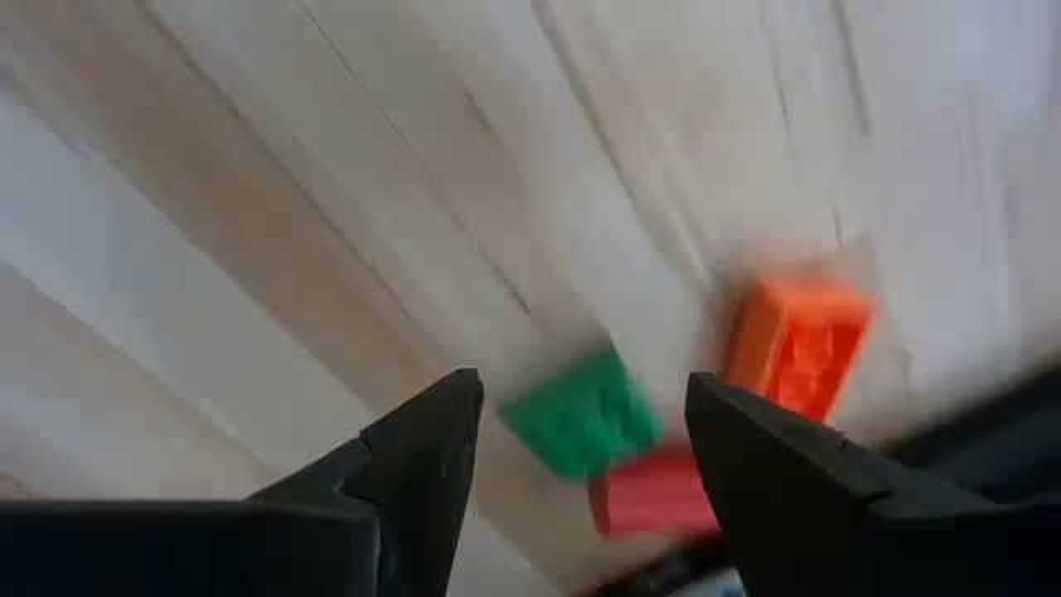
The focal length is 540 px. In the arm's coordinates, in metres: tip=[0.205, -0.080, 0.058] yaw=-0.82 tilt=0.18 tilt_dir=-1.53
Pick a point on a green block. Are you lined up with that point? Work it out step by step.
Green block: pixel (579, 413)
Spot straight below the gripper: (542, 264)
Error right in the picture ≈ 0.012 m
Error up in the picture ≈ -0.052 m
Picture right, in the arm's axes = (cos(yaw), sin(yaw)) = (cos(-0.82), sin(-0.82)) = (0.682, -0.731)
Picture up, in the arm's axes = (-sin(yaw), cos(yaw)) = (0.731, 0.682)
Move = error right × picture right + error up × picture up = 0.012 × (0.682, -0.731) + (-0.052) × (0.731, 0.682) = (-0.030, -0.044) m
Goal = tip + move = (0.205, -0.080) + (-0.030, -0.044) = (0.175, -0.124) m
Distance to move = √((-0.030)² + (-0.044)²) = 0.053 m
Lined up (within 0.02 m)? 0.053 ≥ 0.02, so no
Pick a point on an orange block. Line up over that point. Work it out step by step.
Orange block: pixel (801, 339)
Spot straight below the gripper: (542, 264)
Error right in the picture ≈ 0.079 m
Error up in the picture ≈ -0.022 m
Picture right, in the arm's axes = (cos(yaw), sin(yaw)) = (cos(-0.82), sin(-0.82)) = (0.682, -0.731)
Picture up, in the arm's axes = (-sin(yaw), cos(yaw)) = (0.731, 0.682)
Move = error right × picture right + error up × picture up = 0.079 × (0.682, -0.731) + (-0.022) × (0.731, 0.682) = (0.038, -0.073) m
Goal = tip + move = (0.205, -0.080) + (0.038, -0.073) = (0.243, -0.153) m
Distance to move = √(0.038² + (-0.073)²) = 0.082 m
Lined up to begin with (within 0.02 m)? 0.082 ≥ 0.02, so no
